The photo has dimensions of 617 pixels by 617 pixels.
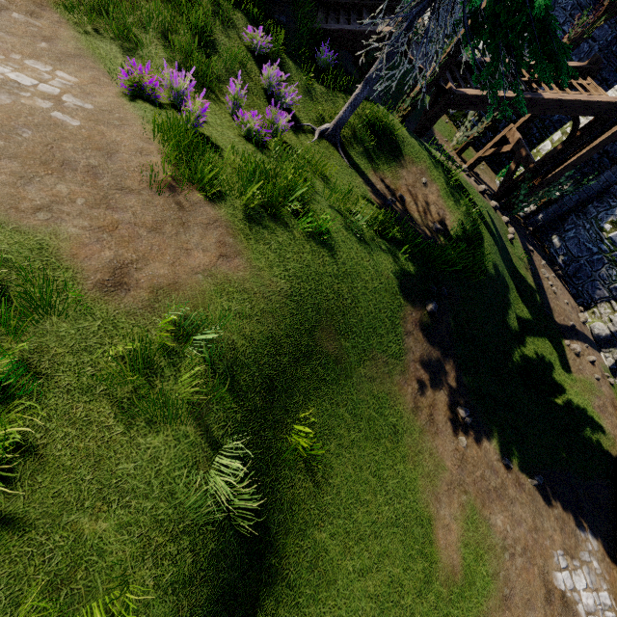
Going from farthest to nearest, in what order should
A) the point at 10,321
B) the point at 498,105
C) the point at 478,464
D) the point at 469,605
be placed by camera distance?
the point at 498,105 > the point at 478,464 > the point at 469,605 > the point at 10,321

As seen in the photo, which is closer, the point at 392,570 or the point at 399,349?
the point at 392,570

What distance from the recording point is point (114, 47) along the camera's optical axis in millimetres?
6125

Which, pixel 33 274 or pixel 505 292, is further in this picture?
pixel 505 292

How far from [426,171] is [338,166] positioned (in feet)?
11.0

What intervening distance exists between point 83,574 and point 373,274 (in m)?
5.62

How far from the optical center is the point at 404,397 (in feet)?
20.1

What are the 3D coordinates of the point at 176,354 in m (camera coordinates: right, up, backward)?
(-1.49, -0.52, -3.50)

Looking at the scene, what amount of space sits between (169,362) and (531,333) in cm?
1106

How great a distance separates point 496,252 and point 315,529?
968 centimetres

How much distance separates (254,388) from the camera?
4.03 m

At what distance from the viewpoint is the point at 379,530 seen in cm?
479

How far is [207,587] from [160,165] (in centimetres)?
518

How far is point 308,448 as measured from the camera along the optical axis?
4566mm

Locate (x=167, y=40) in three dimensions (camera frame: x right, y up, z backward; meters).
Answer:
(-3.05, 5.80, -6.66)

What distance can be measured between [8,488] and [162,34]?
8507 mm

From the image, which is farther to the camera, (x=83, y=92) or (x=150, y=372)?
(x=83, y=92)

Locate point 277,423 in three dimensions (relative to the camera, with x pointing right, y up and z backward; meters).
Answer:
(-0.43, -1.59, -4.25)

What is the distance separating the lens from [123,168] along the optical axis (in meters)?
4.24

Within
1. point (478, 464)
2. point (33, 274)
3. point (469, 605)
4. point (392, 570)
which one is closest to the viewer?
point (33, 274)

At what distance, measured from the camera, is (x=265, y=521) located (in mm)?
3764

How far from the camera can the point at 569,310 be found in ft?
37.5

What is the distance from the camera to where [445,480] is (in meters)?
5.82
